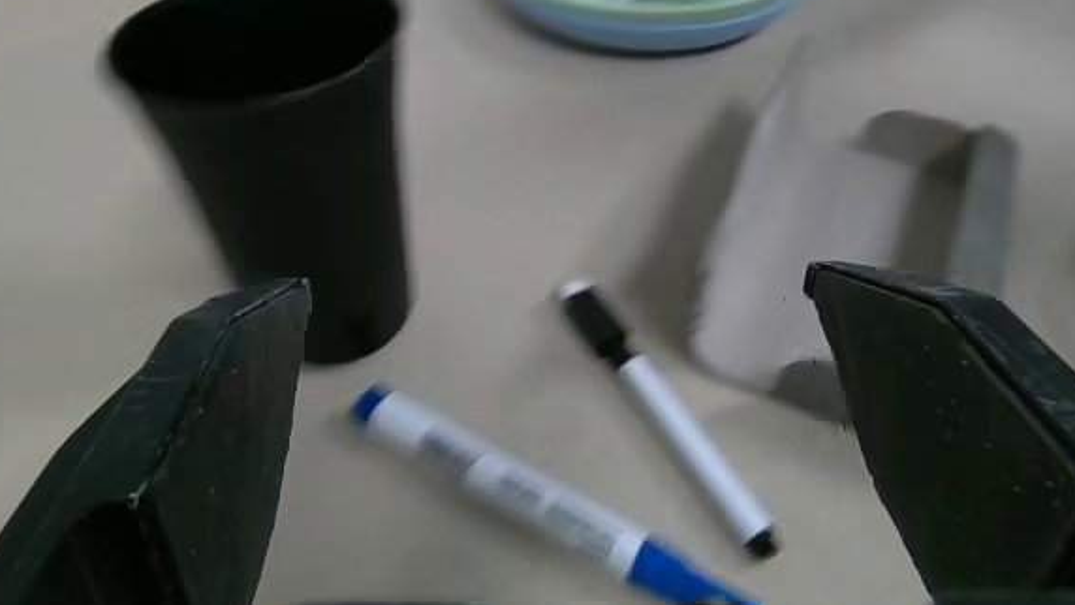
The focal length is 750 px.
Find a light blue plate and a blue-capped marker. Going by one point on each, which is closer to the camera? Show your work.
Light blue plate: pixel (638, 36), depth ≈ 38.5 cm
Blue-capped marker: pixel (395, 421), depth ≈ 23.2 cm
Comparison: 23.2 < 38.5
Answer: blue-capped marker
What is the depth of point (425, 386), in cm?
25.1
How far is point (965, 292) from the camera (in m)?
0.082
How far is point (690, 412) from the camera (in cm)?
24.2
